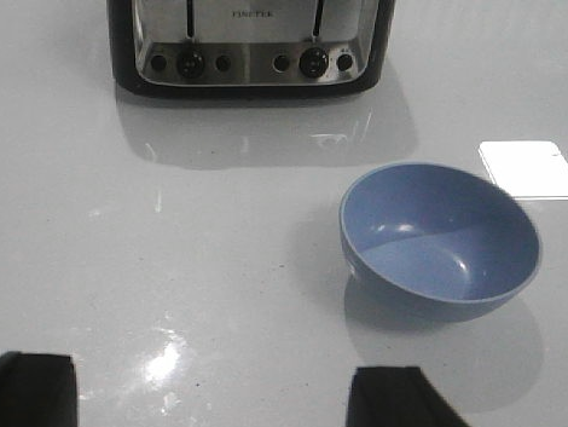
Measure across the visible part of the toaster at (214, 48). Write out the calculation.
Actual size ≈ 25.8 cm
Edge pixels: (111, 48), (384, 48)
Size in the image = 384 − 111 = 273 px
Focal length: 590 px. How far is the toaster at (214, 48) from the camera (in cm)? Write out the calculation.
Depth = focal length × actual size ÷ size in the image = 590 × 25.8 ÷ 273 = 55.8 cm
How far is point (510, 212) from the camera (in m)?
0.430
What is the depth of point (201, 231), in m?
0.481
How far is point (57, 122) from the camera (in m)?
0.573
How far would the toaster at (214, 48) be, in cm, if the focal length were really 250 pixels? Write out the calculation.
Depth = focal length × actual size ÷ size in the image = 250 × 25.8 ÷ 273 = 23.6 cm
